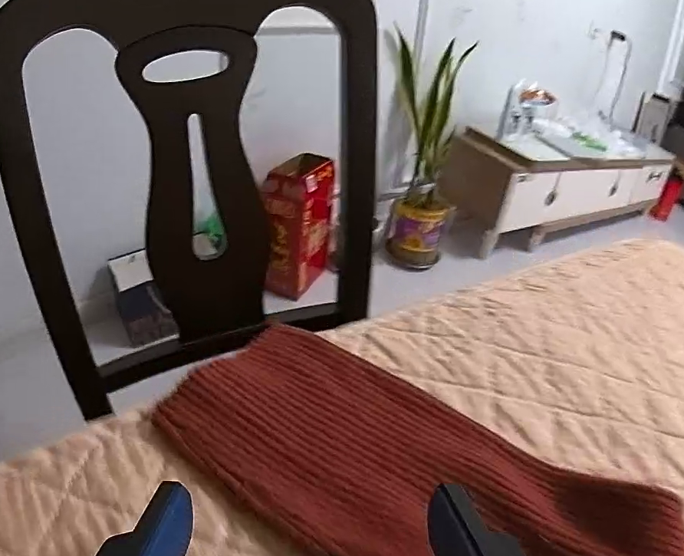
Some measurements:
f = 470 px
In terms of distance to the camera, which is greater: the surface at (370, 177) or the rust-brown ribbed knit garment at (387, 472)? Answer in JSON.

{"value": "surface at (370, 177)"}

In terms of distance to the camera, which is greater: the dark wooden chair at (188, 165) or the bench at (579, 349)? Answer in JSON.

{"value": "dark wooden chair"}

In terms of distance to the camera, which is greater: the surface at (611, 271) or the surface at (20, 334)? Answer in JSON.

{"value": "surface at (20, 334)"}

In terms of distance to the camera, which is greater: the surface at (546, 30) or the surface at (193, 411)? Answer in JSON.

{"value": "surface at (546, 30)"}

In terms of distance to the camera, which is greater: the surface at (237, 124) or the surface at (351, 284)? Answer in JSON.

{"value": "surface at (351, 284)"}

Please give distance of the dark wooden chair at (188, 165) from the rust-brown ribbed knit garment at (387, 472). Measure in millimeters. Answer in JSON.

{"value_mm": 369}

